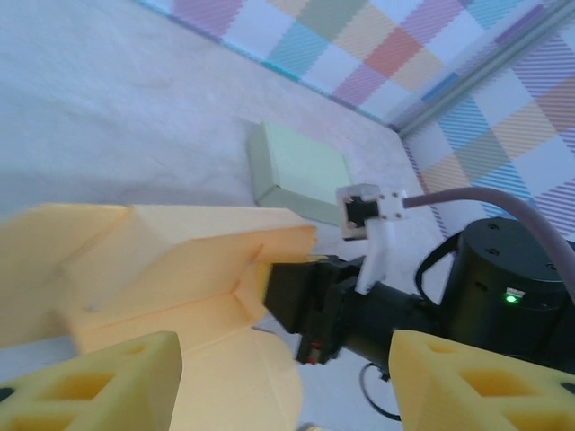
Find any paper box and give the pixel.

(163, 270)

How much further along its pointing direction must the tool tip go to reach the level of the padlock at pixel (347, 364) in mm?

not found

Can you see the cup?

no

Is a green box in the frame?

yes

